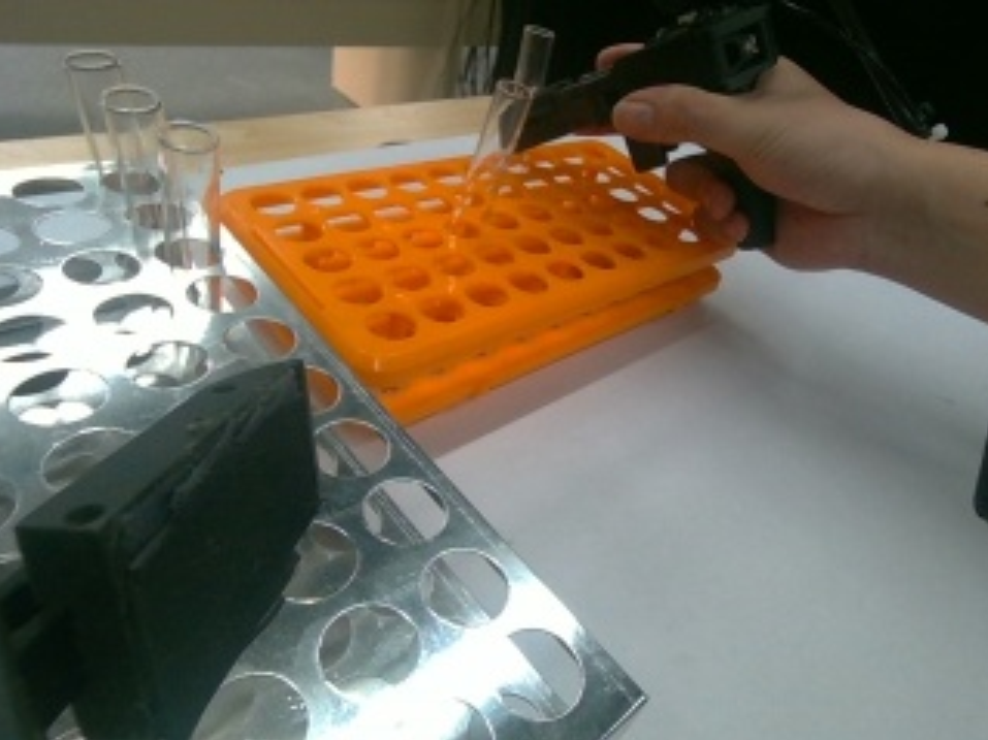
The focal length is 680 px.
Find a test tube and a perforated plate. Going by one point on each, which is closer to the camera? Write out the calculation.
Test tube: pixel (190, 143), depth: about 18.6 cm
Perforated plate: pixel (422, 645), depth: about 13.3 cm
Depths: 13.3 < 18.6
Answer: perforated plate
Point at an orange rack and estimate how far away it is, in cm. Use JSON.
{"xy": [450, 295], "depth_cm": 26.5}
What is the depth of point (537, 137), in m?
0.343
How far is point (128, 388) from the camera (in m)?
0.160
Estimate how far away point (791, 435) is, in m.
0.332
